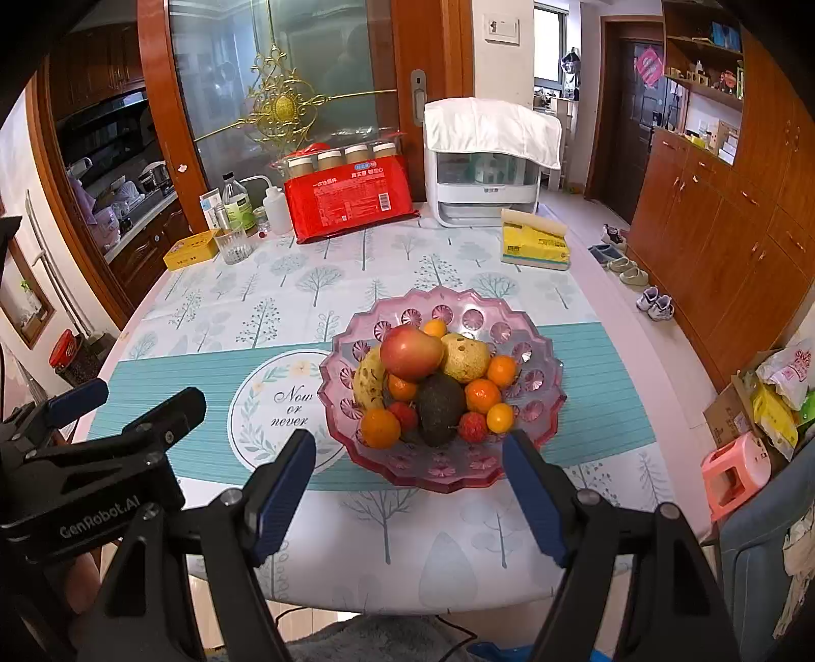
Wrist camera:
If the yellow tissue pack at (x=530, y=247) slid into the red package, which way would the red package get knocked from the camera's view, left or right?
Left.
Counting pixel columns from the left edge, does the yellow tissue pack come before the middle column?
No.
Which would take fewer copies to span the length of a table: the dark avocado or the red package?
The red package.
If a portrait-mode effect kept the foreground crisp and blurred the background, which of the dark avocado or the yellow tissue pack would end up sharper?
The dark avocado.
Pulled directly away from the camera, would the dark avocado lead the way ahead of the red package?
No.
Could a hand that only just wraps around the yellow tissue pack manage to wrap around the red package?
No.
